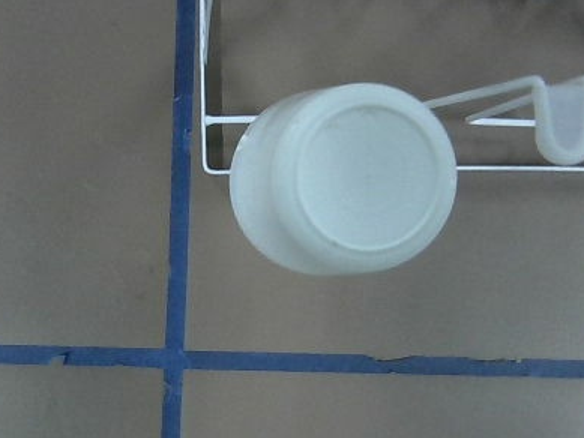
**Please report the distance between the lens and the spot at pixel (26, 429). Reply in plain English.**
About 35.6 cm.

**I want to know how far the spot at pixel (273, 20) is from the camera. Reply in plain English.**
That's 36.5 cm.

**I want to know how far the spot at pixel (475, 284) is from the camera. Reply in plain English.**
Maybe 38.5 cm.

**Report the depth value at the spot at pixel (488, 353). Reply in plain English.**
The depth is 38.7 cm.

**How far away from the viewer does the spot at pixel (493, 131) sit? Reply in plain English.**
38.3 cm from the camera.

**distance the spot at pixel (144, 42) and the spot at pixel (273, 20)
Reply in plain English.**
I get 6.8 cm.

**please estimate depth for the spot at pixel (479, 366)
Reply in plain English.**
Roughly 38.6 cm from the viewpoint.

